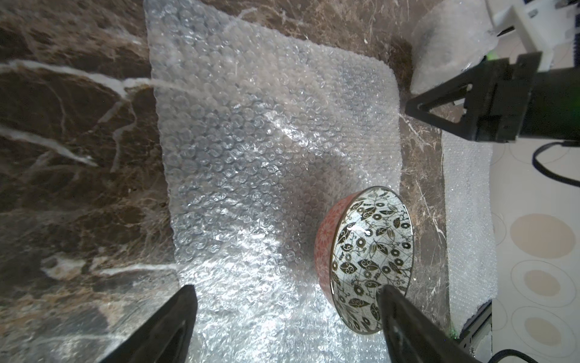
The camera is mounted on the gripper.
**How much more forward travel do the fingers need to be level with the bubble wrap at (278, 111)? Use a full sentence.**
Counting only the direction the gripper points, the bubble wrap at (278, 111) is ahead of the jaw tips by 136 mm.

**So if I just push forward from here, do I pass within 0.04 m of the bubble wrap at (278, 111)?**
No.

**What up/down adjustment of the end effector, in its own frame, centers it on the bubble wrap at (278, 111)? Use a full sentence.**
The up/down offset of the bubble wrap at (278, 111) from the tool axis, in the gripper's own frame, is 57 mm up.

